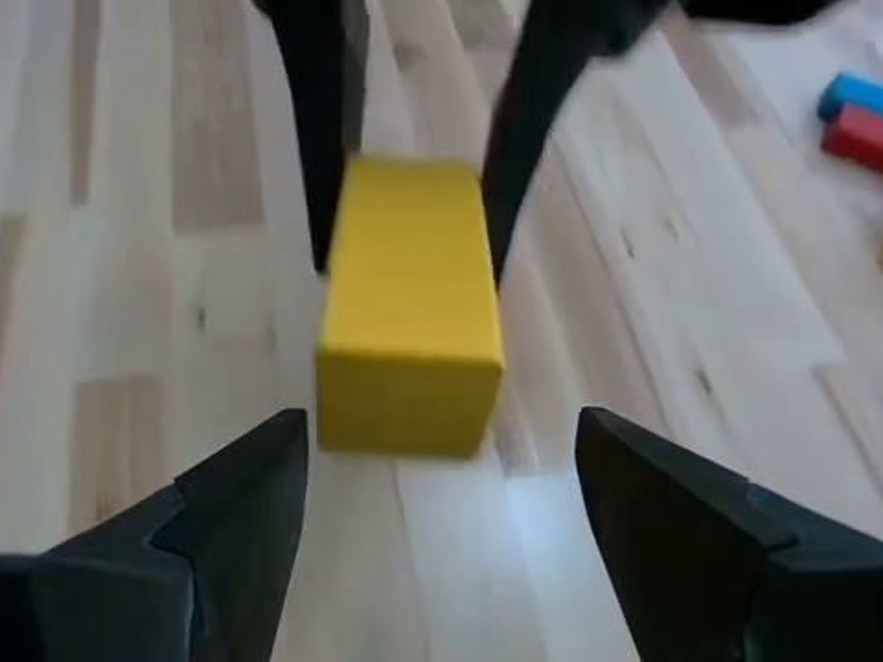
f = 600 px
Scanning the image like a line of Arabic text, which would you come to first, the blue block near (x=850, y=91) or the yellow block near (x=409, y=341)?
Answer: the blue block
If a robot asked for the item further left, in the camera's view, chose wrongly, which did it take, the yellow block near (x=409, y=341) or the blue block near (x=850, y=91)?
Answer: the blue block
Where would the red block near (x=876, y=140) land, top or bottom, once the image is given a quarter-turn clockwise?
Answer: bottom
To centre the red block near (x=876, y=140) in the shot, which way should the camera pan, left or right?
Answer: right
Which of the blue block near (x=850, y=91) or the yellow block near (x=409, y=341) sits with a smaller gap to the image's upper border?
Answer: the blue block
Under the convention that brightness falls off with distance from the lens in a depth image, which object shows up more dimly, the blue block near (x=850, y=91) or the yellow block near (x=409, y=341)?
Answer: the blue block
